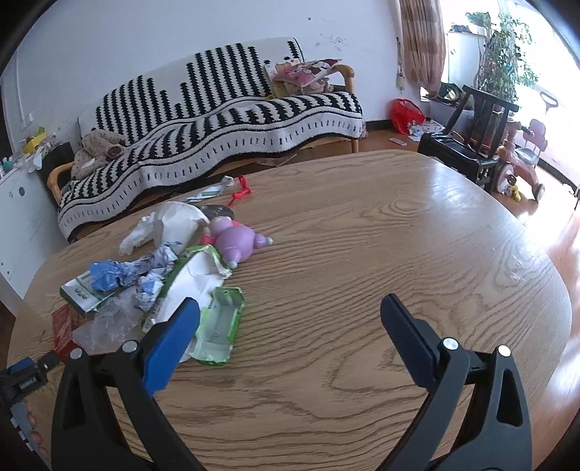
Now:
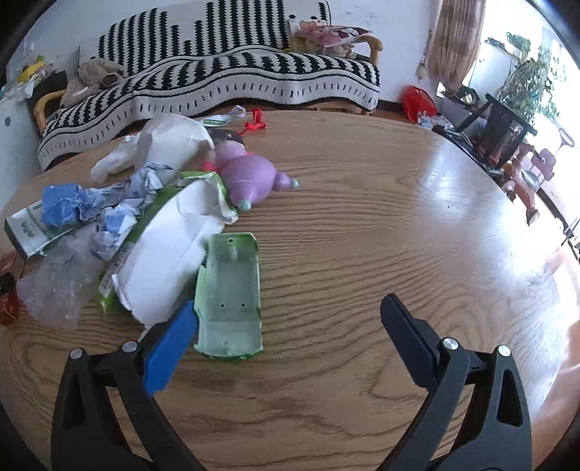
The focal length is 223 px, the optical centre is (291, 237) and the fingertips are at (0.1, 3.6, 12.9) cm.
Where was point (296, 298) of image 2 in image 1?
[274, 323]
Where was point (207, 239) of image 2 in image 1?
[212, 290]
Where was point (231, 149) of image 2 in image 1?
[220, 224]
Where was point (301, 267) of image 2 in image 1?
[277, 302]
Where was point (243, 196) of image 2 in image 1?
[231, 259]
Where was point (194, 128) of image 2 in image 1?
[191, 211]
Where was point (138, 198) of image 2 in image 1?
[161, 267]
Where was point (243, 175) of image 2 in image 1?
[229, 243]
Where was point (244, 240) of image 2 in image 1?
[234, 292]
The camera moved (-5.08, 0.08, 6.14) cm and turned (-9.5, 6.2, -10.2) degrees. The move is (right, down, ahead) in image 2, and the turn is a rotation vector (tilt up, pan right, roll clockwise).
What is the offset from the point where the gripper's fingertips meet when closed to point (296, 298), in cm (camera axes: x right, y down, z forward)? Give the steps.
Match in image 1: (274, 323)
Lens distortion: small
With the camera's turn undone = (274, 323) rotated by (9.5, -6.2, 10.2) degrees = (239, 278)
Disparity in x = 239 - 296 = -57 px
Pixels from centre = 239 - 291 = -52 px
Depth = (focal length * move right - pixels from centre * move ahead) / disparity = (223 * (-5.08) - (-52) * 6.14) / (-57) = (-1132.84 - (-319.28)) / (-57) = -813.56 / (-57) = 14.3 cm
Right of the camera = (x - centre x) * depth / focal length = (296 - 291) * 14.3 / 223 = 0.3 cm
Down from the camera = (y - centre y) * depth / focal length = (298 - 237) * 14.3 / 223 = 3.9 cm
Offset = (right, down, depth) - fingertips = (0.3, 3.9, 14.3) - (0.1, 3.6, 12.9) = (0.2, 0.3, 1.4) cm
Would the fingertips close on that exact spot? maybe
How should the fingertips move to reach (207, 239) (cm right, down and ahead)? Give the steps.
Match in image 1: (212, 290)
Lens distortion: too large to triangulate
Depth ~ 14.3 cm
Right of the camera ~ -5.6 cm
Down from the camera ~ 0.1 cm
Offset = (right, down, depth) - fingertips = (-5.6, 0.1, 14.3) - (0.1, 3.6, 12.9) = (-5.7, -3.5, 1.4) cm
Would the fingertips close on that exact spot? no
